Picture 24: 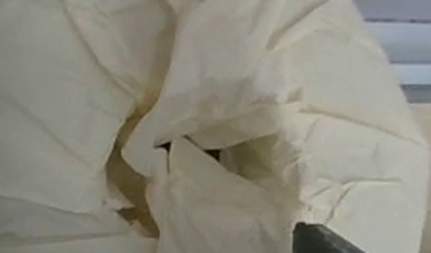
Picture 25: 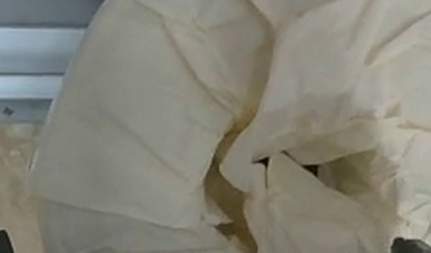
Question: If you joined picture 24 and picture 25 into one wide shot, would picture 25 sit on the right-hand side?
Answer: no

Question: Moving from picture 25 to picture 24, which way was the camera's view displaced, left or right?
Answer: right

